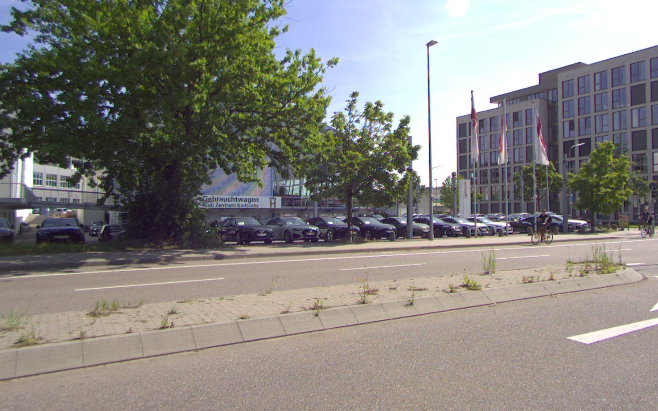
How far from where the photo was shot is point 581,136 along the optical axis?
79.0 meters

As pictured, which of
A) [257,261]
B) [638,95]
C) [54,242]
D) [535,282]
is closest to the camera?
[535,282]

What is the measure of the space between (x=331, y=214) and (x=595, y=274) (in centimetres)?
6005

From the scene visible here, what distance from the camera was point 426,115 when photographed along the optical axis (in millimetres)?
23675

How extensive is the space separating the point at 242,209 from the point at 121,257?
25517mm

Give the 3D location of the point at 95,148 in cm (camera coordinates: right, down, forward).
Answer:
(-952, -225, 1734)

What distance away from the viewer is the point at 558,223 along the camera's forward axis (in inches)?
1439

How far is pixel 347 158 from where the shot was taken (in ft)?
66.4

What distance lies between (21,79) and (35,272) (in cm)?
806

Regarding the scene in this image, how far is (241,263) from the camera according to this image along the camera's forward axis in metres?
11.6

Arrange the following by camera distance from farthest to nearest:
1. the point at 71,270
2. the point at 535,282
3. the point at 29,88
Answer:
the point at 29,88, the point at 71,270, the point at 535,282

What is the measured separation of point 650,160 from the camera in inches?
2794

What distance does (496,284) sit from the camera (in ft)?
23.4

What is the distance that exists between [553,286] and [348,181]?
51.6ft

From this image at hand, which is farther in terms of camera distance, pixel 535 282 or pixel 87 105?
pixel 87 105

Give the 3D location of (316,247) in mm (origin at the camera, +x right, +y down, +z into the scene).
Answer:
(-495, 1582, 17156)

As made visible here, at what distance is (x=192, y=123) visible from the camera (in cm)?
2035

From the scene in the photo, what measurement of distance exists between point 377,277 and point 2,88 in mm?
14991

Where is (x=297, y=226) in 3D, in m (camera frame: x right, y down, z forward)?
(-1.65, 1.04, 22.79)

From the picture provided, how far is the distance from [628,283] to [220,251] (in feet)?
37.0

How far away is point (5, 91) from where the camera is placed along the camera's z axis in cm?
1519

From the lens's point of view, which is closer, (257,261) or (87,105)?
(257,261)

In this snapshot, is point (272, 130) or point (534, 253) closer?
point (534, 253)
